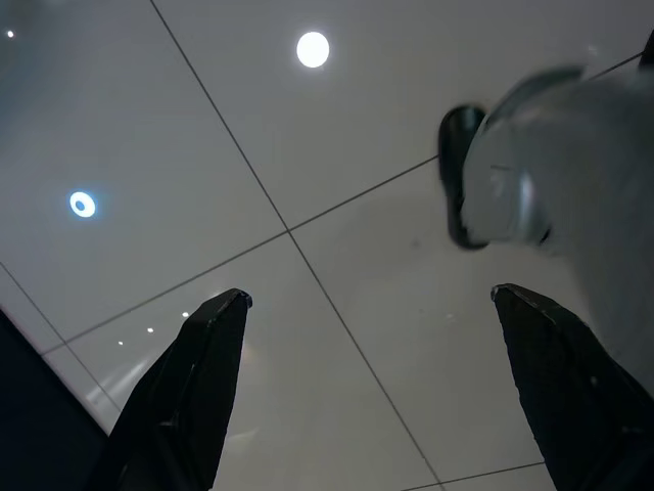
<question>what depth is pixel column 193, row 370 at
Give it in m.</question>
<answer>0.075</answer>
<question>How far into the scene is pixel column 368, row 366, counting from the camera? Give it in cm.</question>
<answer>71.6</answer>
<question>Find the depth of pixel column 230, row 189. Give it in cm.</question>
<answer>64.9</answer>
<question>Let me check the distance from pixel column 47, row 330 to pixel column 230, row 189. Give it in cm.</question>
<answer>47.5</answer>
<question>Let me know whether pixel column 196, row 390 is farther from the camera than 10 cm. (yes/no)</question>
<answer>no</answer>
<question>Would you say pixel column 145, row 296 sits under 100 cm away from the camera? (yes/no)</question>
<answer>yes</answer>
